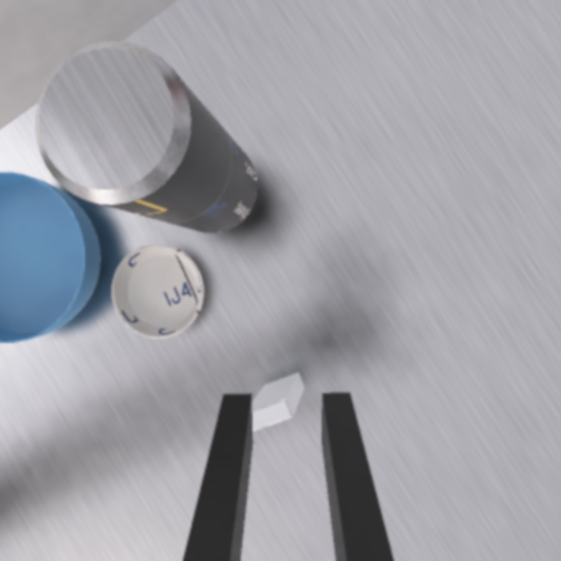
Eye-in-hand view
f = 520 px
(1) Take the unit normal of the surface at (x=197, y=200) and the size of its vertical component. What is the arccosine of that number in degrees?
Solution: ~90 deg
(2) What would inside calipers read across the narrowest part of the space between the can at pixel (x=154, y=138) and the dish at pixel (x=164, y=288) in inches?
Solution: ~0.5 in
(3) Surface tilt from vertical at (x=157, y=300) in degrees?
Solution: ~90 deg
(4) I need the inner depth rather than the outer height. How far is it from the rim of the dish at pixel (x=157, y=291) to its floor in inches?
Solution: ~0.3 in
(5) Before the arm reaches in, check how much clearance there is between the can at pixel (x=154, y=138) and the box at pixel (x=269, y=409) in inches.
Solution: ~3.5 in
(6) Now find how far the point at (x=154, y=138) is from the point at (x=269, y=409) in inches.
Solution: ~5.1 in
